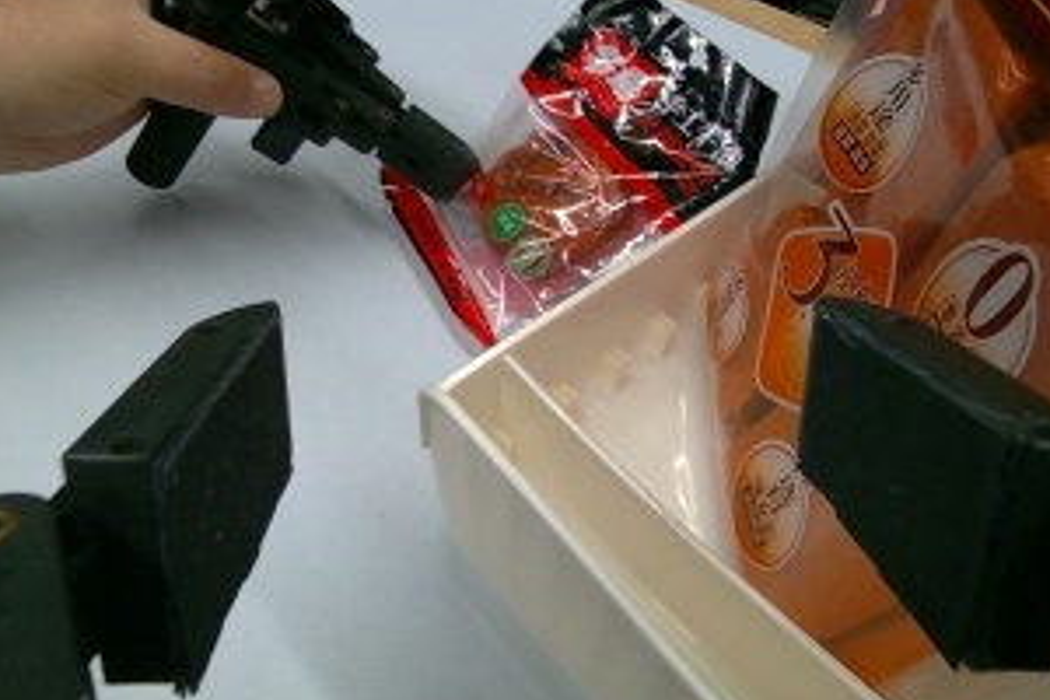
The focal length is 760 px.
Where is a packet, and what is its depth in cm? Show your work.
Location: (582, 152)
Opposite edges: (446, 289), (713, 47)
Span in pixels = sqrt((713 - 446)^2 + (289 - 47)^2) = 360 px
Actual span ≈ 15.1 cm
Distance from the camera = focal length * actual span / span in pixels = 760 * 15.1 / 360 = 31.9 cm
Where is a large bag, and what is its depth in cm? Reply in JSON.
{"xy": [929, 225], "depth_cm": 16.9}
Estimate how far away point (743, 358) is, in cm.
23.3
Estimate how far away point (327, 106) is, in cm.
28.9
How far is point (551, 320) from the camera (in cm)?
23.3
